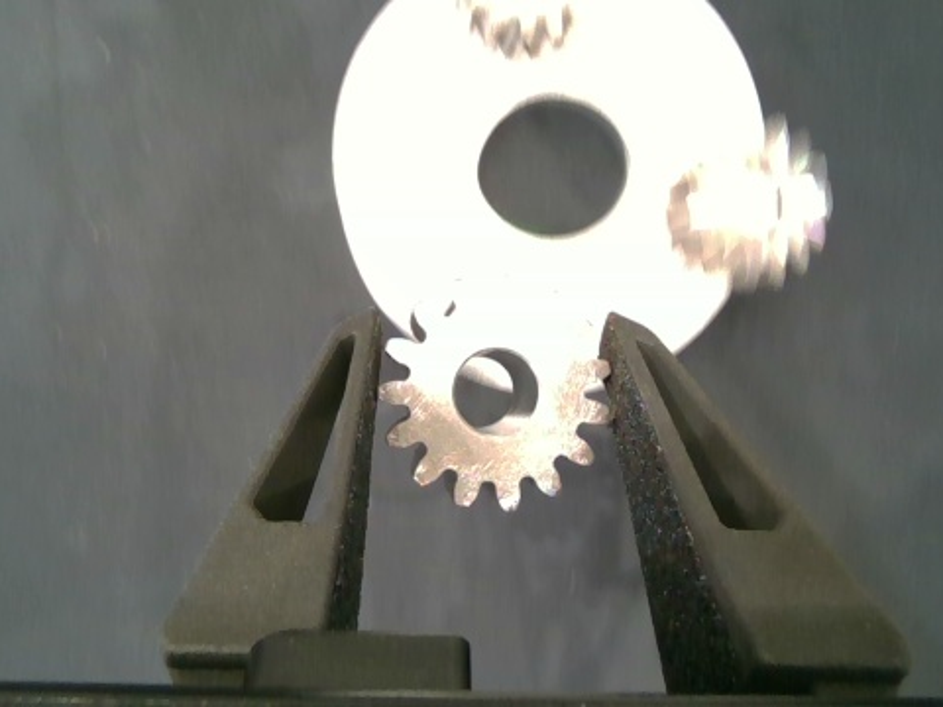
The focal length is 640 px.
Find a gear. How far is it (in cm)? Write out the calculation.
Position in the image: (496, 342)
Endpoints: (401, 405), (604, 405)
Size in pixels = 604 − 401 = 203 px
Physical size ≈ 3.6 cm
Depth = focal length × physical size ÷ size in pixels = 640 × 3.6 ÷ 203 = 11.3 cm
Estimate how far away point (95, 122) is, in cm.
20.4
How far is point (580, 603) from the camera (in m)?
0.226
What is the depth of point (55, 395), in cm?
20.9
